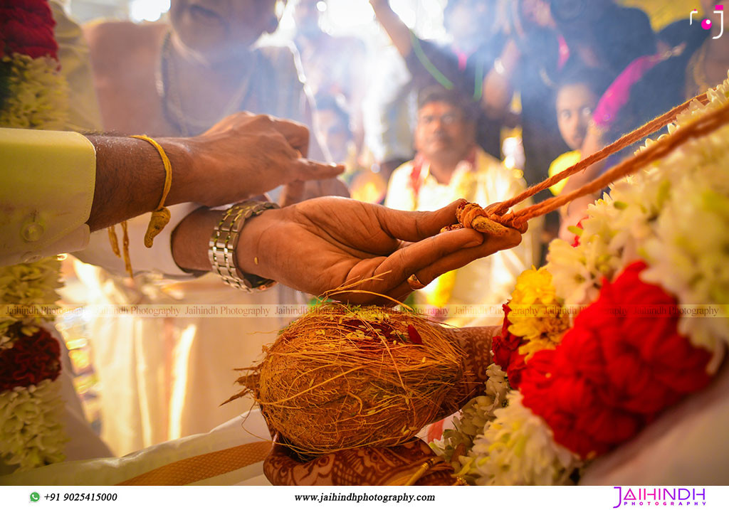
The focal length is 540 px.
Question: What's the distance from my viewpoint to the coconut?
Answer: 283mm.

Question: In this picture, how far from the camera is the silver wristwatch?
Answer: 408mm.

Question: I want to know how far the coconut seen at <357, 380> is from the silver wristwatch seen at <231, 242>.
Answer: 175mm.

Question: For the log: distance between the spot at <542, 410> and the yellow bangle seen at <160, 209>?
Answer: 294mm.

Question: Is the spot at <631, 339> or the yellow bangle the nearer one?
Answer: The spot at <631, 339>.

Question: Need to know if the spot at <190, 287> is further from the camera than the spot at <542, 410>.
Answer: Yep.

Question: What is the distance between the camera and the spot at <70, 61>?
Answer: 570mm.

